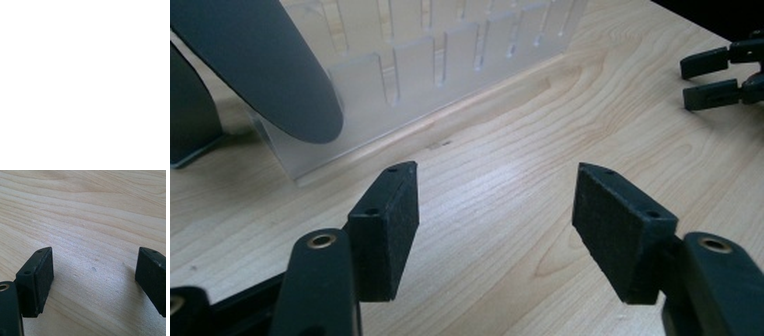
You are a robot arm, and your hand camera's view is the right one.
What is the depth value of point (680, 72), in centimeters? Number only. 42.8
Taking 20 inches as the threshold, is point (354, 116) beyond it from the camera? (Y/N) N
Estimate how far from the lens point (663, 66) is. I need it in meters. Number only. 0.431
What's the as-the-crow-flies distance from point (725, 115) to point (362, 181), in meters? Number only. 0.434
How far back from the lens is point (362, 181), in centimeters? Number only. 25.9
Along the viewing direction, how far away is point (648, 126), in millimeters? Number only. 351
